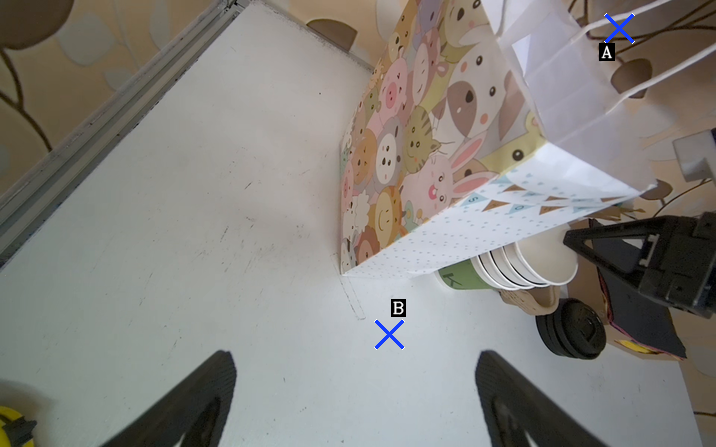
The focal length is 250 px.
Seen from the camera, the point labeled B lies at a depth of 334 millimeters.
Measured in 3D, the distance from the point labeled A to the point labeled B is 579 millimeters.
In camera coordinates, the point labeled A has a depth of 402 millimeters.
